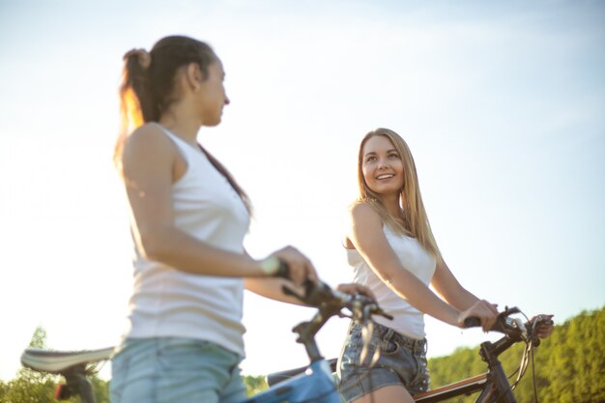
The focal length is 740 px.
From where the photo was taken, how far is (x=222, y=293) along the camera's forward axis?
7.57 feet

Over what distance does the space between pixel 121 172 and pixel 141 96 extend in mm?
440

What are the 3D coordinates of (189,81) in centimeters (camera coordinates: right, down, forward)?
(-39, -41, 256)

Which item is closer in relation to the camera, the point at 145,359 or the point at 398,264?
the point at 145,359

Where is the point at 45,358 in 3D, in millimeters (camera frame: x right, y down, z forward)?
(-984, 601, 2844)

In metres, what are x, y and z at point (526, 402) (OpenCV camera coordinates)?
(2.18, 1.96, 7.22)

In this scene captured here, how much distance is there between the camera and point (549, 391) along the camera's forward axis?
761 cm

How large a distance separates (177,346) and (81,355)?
85cm

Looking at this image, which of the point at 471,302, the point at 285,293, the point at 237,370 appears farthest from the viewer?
the point at 471,302

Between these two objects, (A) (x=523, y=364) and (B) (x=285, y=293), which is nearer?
(B) (x=285, y=293)

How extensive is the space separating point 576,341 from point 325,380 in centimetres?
580

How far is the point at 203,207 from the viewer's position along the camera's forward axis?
7.55 ft

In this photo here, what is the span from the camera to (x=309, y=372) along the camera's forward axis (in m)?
2.67

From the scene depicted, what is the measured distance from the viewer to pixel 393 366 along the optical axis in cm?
386

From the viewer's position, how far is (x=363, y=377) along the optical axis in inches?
150

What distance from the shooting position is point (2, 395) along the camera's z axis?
6195mm

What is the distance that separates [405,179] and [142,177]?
2518mm

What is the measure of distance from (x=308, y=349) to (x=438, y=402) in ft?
6.15

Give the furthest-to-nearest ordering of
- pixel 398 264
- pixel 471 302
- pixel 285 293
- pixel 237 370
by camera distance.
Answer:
pixel 471 302
pixel 398 264
pixel 237 370
pixel 285 293

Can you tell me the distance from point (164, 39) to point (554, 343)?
20.7ft

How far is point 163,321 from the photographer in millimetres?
2188

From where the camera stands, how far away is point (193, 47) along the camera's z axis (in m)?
2.63

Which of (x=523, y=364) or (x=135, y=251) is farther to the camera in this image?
(x=523, y=364)
